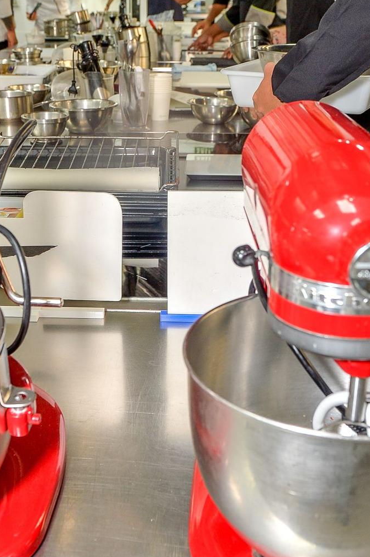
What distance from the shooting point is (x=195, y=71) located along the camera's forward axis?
289 cm

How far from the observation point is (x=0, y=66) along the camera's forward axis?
2.47 meters

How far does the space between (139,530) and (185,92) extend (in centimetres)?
193

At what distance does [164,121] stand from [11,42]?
12.2ft

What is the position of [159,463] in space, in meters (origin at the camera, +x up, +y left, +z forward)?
(-0.20, 0.03, 0.79)

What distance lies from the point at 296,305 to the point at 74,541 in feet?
1.12

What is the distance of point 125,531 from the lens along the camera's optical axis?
68 cm

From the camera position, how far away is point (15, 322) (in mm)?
1095

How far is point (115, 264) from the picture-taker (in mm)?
1145

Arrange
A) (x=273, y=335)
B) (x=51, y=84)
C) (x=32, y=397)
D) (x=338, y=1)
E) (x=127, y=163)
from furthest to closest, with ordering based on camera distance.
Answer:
(x=51, y=84)
(x=127, y=163)
(x=338, y=1)
(x=273, y=335)
(x=32, y=397)

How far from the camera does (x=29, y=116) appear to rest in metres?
1.62

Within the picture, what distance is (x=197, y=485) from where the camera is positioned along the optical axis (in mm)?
721

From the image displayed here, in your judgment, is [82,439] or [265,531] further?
[82,439]

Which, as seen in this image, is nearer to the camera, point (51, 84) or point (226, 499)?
point (226, 499)

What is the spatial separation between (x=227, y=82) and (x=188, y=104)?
600mm

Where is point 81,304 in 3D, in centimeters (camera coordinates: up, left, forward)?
(-4, 17, 116)

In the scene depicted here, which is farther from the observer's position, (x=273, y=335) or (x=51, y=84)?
(x=51, y=84)

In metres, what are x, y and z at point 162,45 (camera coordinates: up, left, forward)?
(1.20, 0.12, 3.75)

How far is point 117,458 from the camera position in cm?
79

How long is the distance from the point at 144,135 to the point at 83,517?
3.32 ft

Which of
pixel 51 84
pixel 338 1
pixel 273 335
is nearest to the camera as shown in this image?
pixel 273 335

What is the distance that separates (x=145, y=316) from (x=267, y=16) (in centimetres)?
297

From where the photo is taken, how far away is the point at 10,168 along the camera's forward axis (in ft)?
4.28
